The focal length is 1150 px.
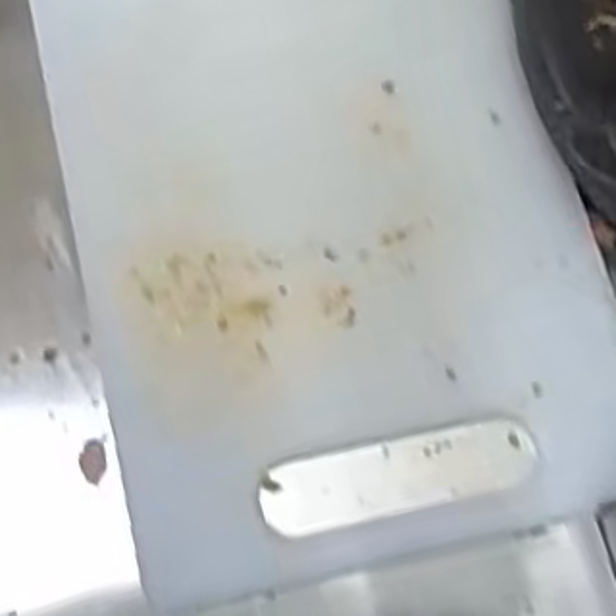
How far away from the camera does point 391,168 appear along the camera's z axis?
0.573m

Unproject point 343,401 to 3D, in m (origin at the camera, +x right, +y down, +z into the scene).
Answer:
(0.016, 0.043, 0.542)

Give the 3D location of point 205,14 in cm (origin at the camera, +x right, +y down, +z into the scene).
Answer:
(-5.1, -14.6, 55.9)

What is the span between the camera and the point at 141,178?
21.66 inches

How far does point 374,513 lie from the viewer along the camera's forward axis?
21.05 inches

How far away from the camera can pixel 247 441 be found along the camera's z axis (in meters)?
0.531

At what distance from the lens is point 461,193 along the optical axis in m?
0.574

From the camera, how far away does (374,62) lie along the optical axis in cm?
57.8

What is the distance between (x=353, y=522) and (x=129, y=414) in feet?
0.366

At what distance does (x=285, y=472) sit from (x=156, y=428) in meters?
0.063

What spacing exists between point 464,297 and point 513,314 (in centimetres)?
2.5

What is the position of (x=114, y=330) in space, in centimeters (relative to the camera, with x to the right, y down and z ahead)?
(-9.1, 1.1, 53.8)

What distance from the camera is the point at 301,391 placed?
53.8 centimetres

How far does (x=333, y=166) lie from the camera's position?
56.9 centimetres

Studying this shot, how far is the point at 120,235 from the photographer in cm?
54.4

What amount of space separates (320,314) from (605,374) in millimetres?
138

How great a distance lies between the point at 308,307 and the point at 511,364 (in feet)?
0.325

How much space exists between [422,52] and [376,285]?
0.409 ft
